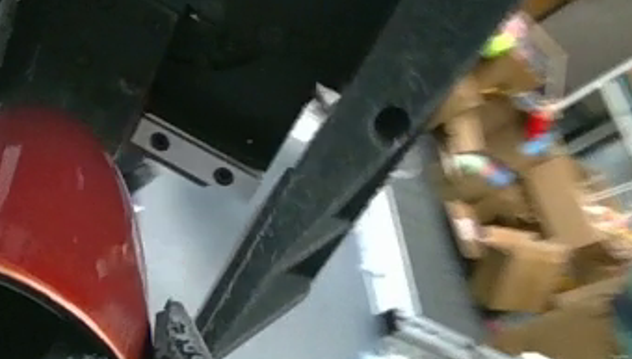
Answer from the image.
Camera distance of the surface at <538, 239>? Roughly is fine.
~319cm
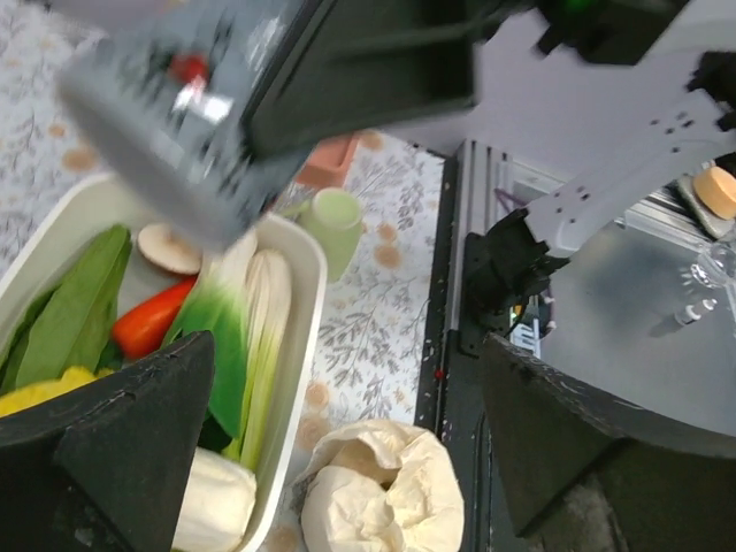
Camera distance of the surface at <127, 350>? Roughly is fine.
~46cm
